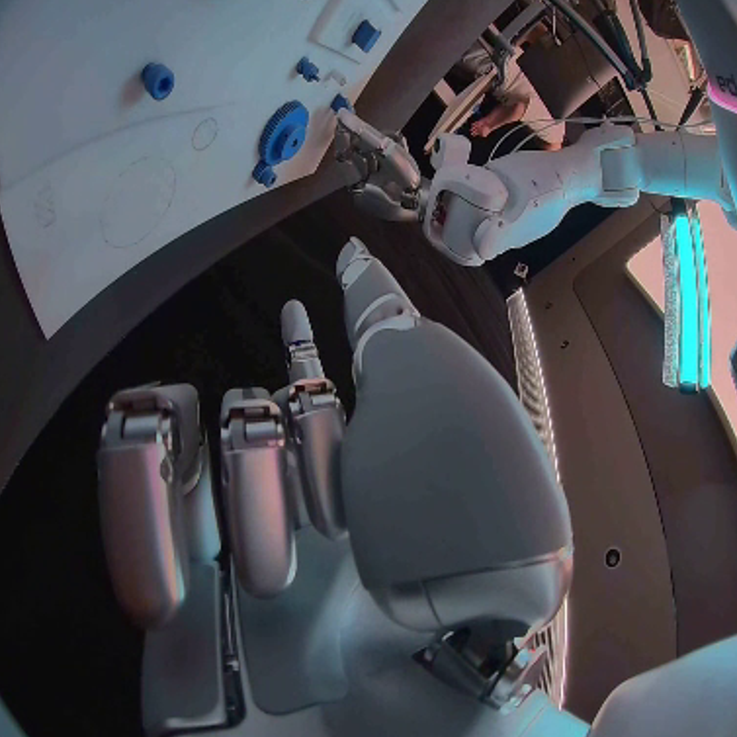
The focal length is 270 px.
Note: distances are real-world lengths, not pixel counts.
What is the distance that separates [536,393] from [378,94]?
1.843m

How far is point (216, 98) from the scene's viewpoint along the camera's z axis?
125 millimetres

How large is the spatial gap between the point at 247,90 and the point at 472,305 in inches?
77.61

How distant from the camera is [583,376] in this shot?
1380 mm

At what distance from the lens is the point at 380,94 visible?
1.125 feet

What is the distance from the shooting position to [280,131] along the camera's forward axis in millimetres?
206

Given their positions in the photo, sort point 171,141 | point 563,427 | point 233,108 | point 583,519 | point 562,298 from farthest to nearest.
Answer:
1. point 562,298
2. point 563,427
3. point 583,519
4. point 233,108
5. point 171,141

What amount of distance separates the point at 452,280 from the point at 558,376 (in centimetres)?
94.1

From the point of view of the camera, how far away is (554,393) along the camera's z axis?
5.004 feet

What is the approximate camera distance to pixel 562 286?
1.953 meters

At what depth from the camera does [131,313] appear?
207mm

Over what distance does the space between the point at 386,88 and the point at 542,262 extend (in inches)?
104.86

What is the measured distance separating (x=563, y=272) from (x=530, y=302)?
0.405 metres

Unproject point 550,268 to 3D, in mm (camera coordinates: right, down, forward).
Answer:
(1833, -796, 2217)

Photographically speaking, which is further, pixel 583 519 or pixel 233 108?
pixel 583 519

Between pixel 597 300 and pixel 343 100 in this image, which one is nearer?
pixel 343 100

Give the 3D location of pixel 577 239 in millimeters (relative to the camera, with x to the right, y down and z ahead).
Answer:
(2122, -1035, 2054)

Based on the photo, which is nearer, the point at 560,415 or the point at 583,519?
the point at 583,519

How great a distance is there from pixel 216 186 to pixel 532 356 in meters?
2.217

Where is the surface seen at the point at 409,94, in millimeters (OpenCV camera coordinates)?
(90, -468, 444)

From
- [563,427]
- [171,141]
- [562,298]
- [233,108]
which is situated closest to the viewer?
[171,141]

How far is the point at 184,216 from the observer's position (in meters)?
0.186

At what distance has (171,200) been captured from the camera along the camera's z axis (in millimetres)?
157
